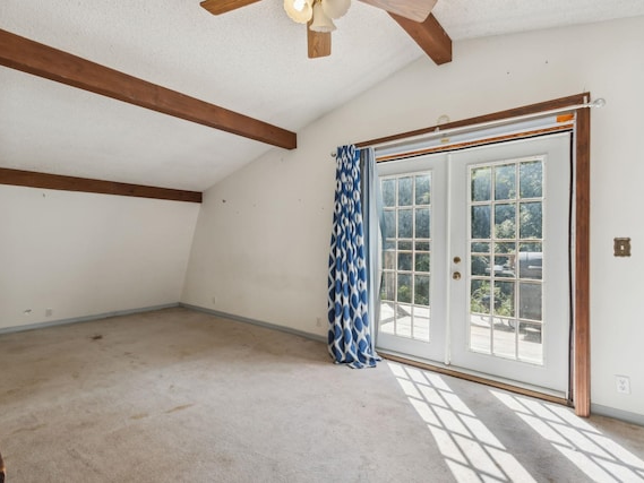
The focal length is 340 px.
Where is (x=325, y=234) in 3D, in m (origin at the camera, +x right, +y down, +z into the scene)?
(0.04, -0.08, 3.95)

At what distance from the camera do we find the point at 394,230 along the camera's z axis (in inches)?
139

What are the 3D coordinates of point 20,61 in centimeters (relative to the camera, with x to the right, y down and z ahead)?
(-191, -114, 219)

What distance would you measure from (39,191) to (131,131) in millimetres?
1667

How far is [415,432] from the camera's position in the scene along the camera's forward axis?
2.18m

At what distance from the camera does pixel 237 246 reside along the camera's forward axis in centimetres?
509

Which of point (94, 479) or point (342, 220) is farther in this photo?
point (342, 220)

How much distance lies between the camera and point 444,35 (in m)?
2.83

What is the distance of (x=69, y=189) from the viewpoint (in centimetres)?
426

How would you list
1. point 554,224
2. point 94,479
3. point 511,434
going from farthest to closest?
point 554,224 > point 511,434 > point 94,479

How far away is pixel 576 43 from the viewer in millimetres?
2469

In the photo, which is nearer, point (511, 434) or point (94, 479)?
point (94, 479)

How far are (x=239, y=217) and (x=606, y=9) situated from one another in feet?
14.2

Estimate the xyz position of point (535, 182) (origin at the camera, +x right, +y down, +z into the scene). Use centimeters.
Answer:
(170, -47, 273)

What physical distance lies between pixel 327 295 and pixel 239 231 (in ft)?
6.09

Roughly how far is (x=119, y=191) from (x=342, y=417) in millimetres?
4099

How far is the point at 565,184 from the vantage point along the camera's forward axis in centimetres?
259

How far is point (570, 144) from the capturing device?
8.35ft

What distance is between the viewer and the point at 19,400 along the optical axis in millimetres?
2572

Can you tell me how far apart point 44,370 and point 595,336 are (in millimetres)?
4535

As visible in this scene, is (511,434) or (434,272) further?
(434,272)

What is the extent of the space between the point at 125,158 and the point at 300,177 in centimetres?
206

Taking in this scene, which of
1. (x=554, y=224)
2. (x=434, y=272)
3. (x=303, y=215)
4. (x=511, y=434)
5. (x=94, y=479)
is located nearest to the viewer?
(x=94, y=479)
